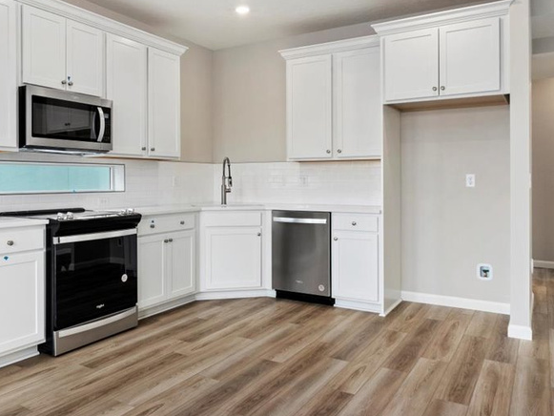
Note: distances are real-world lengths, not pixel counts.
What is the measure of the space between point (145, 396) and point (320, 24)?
3.78 m

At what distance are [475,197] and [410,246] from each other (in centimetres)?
74

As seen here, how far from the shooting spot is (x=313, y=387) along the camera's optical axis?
2857mm

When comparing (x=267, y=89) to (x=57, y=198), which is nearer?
(x=57, y=198)

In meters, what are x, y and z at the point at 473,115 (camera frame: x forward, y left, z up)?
(4.47, -1.75, 0.84)

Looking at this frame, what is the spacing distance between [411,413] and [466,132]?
110 inches

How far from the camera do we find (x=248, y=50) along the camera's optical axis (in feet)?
17.8

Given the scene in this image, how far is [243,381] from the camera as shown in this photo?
2916 mm

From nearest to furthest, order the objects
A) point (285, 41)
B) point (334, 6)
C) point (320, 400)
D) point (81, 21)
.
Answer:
1. point (320, 400)
2. point (81, 21)
3. point (334, 6)
4. point (285, 41)

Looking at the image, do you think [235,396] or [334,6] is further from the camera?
[334,6]

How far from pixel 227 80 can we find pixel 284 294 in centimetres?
251

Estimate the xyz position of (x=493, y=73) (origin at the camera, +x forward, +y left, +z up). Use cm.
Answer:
(377, -164, 103)

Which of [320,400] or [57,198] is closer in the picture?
[320,400]

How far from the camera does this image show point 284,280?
15.8 feet

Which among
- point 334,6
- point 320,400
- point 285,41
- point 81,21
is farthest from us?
point 285,41

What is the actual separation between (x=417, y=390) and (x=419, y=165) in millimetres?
2419

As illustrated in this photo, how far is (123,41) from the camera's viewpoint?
13.0ft

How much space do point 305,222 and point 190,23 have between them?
7.43 feet

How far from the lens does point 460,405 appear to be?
2.69 metres

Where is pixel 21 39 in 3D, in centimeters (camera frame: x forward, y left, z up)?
(314, 175, 115)

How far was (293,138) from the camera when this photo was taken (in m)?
4.89

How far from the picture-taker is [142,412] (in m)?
2.50

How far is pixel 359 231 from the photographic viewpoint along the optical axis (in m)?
4.40
